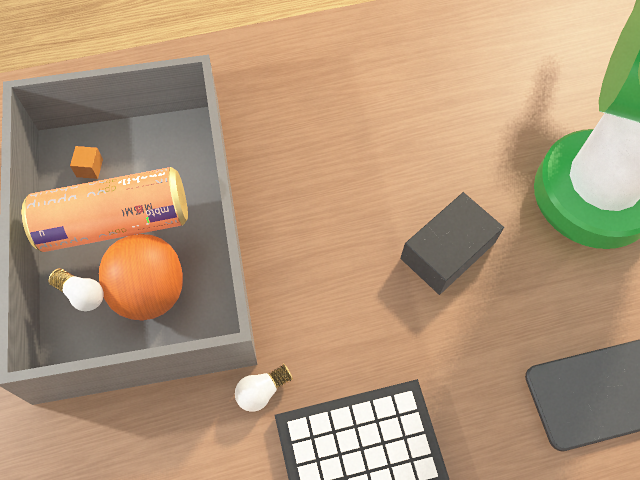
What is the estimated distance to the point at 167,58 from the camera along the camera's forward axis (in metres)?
0.761

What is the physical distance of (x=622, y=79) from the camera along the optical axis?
500mm

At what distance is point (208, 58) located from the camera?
66.6 centimetres

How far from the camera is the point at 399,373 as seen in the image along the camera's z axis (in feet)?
1.994

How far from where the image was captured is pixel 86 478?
1.851 feet

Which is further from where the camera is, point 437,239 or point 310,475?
point 437,239

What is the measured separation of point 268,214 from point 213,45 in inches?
9.05

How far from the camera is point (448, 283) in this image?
628 millimetres

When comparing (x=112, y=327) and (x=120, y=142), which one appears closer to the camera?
(x=112, y=327)

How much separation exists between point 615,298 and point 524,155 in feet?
0.573

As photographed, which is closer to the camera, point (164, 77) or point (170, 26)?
point (164, 77)

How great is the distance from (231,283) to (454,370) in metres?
0.223

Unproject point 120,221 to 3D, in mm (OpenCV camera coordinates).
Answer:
(-172, -16, 578)

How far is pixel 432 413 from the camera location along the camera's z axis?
0.593 m

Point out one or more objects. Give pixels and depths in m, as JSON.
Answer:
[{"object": "box", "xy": [451, 242], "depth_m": 0.625}]

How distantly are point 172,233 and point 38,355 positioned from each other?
165 mm

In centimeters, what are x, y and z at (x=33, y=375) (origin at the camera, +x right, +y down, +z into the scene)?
(-22.5, 10.6, 52.6)

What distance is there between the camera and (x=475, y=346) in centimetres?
62.0
